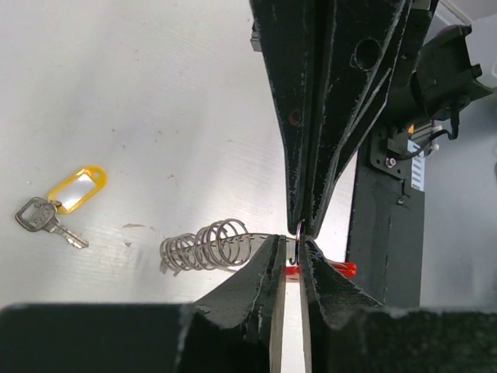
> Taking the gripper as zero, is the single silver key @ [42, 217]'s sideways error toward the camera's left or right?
Left
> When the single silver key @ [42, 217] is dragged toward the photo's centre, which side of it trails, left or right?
Left
